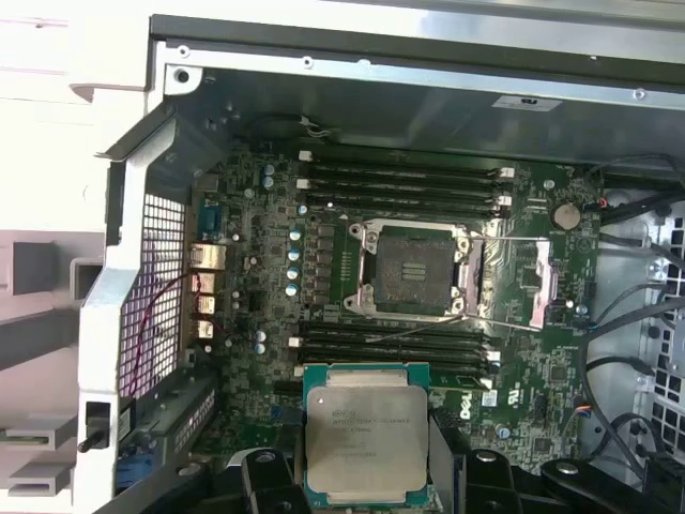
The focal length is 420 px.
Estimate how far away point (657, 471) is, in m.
0.28
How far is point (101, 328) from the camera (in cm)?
17.2
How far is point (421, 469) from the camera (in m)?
0.15
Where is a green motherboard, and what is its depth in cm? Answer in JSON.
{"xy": [340, 236], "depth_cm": 32.5}
